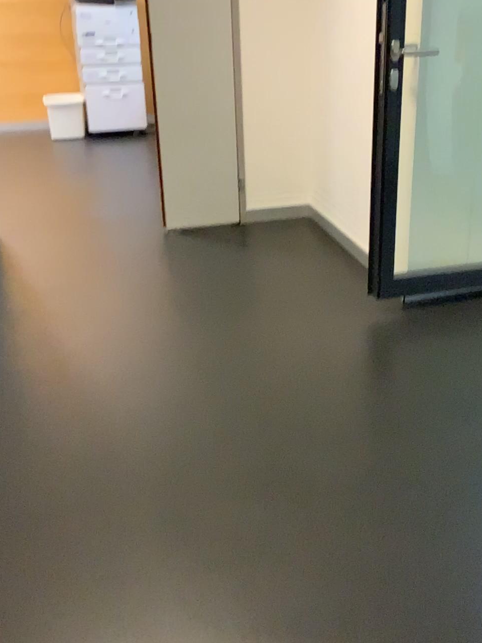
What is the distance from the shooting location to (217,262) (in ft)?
13.4

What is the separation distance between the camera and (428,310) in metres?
3.37

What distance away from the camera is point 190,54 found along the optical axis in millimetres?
4168

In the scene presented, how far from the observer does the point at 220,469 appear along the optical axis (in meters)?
2.42

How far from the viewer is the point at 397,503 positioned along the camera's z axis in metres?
2.21

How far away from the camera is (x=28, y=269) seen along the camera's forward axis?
408cm

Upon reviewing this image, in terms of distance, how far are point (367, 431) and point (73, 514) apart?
0.93m

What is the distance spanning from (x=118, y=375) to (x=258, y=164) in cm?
196

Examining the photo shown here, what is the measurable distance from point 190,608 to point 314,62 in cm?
322

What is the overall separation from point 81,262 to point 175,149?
0.81 meters

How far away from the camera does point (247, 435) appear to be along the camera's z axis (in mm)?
2579

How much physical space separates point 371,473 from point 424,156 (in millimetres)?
1430

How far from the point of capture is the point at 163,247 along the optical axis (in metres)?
4.34

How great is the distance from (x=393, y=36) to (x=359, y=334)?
1.16 meters

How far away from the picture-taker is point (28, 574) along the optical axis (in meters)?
2.06

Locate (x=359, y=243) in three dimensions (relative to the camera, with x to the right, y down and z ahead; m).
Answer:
(0.60, -0.39, 3.96)

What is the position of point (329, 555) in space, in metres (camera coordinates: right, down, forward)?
(0.23, 0.59, 2.04)

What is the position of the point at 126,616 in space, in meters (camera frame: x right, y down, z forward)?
(-0.26, 0.68, 1.91)
